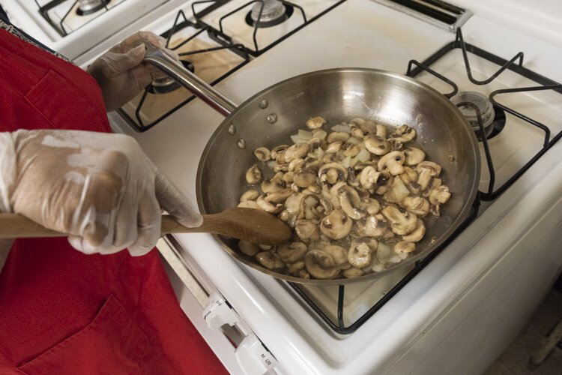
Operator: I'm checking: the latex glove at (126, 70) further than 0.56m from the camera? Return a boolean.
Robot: true
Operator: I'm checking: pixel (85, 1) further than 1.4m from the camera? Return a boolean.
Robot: false
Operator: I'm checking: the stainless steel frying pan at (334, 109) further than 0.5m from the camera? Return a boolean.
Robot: true
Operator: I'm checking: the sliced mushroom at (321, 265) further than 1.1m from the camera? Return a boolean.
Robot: false
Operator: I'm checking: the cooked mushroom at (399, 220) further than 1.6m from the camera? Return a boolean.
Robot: false
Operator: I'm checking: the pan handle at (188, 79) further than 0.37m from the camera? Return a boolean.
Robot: true
